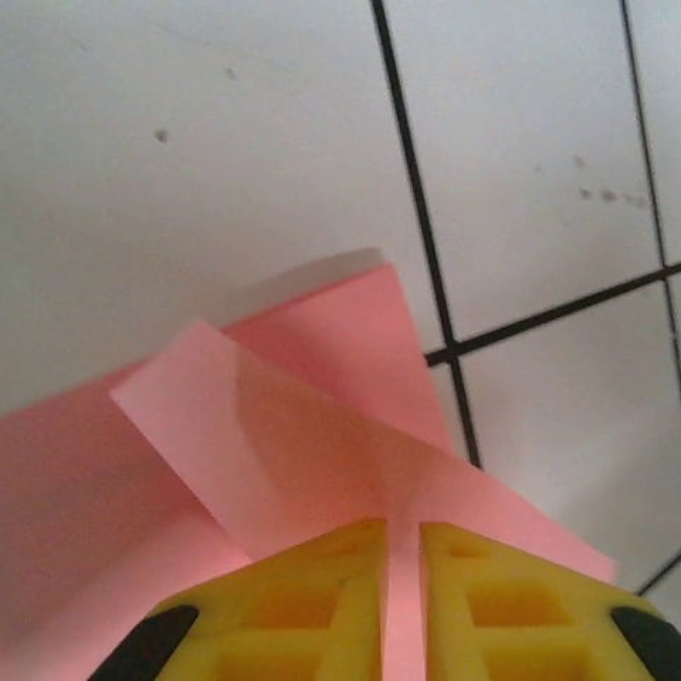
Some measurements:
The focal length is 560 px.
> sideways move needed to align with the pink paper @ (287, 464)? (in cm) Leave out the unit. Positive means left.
+2.1
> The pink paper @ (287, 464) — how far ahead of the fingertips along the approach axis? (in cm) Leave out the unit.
1.4
